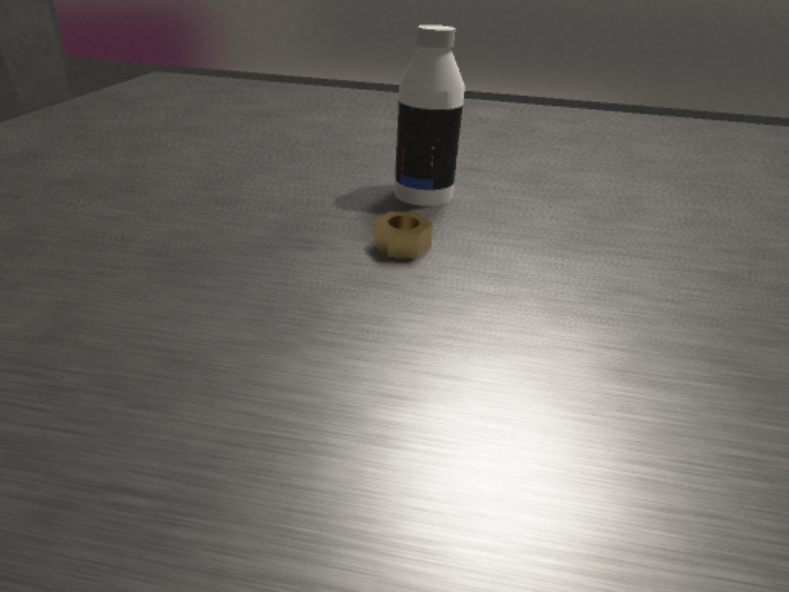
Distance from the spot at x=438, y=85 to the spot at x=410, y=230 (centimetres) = 13 cm
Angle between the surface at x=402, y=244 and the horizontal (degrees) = 90°
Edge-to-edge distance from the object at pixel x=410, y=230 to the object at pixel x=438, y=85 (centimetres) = 6 cm
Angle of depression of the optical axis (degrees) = 32°
